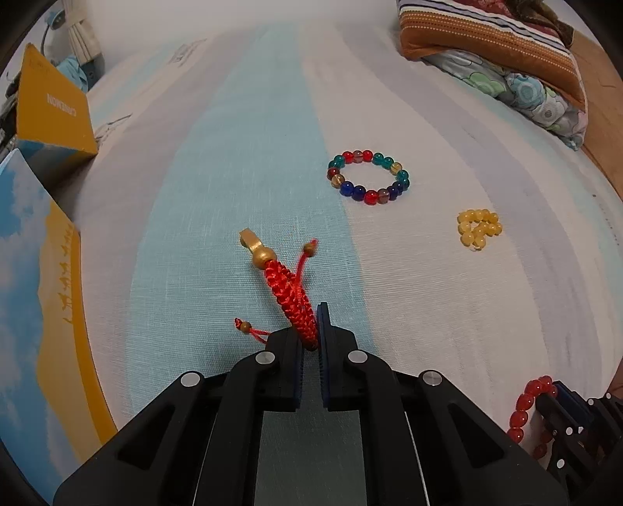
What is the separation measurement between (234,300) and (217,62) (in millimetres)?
607

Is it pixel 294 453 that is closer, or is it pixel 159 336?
pixel 294 453

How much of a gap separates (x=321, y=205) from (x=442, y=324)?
0.111 meters

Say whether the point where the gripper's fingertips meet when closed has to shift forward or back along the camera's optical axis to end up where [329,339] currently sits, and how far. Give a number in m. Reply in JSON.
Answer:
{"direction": "back", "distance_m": 0.043}

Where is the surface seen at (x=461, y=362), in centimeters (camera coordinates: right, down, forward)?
(9.0, 6.3, 11.1)

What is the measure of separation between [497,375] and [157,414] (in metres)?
0.178

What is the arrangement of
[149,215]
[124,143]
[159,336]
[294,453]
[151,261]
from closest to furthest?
[294,453] < [159,336] < [151,261] < [149,215] < [124,143]

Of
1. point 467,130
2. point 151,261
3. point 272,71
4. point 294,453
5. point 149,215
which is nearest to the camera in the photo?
point 294,453

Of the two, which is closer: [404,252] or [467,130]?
[404,252]

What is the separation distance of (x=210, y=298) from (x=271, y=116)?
8.36 inches

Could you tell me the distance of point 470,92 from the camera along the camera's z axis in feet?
1.352

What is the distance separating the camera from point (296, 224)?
0.154 metres

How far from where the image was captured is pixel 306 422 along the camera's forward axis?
97 millimetres

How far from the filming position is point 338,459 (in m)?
0.088

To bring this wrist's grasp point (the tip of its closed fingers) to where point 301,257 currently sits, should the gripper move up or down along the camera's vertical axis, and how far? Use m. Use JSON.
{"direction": "up", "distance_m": 0.034}

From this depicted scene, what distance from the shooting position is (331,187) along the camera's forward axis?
0.562ft

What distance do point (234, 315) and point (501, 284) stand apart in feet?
0.606

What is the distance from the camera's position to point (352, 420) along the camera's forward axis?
0.098m

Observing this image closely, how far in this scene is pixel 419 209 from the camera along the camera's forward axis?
0.542ft

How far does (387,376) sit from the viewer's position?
0.213ft

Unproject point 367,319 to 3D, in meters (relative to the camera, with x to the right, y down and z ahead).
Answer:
(0.031, 0.035, 0.124)

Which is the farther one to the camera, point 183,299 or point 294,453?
point 183,299

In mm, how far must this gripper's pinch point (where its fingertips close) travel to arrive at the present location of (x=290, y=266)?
31

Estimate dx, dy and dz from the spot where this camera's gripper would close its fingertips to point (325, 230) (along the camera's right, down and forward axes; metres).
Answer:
(0.011, -0.051, 0.021)

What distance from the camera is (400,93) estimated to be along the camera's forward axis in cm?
31.2

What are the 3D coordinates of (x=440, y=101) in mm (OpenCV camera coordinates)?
(236, -278, 316)

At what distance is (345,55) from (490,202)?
1.729 feet
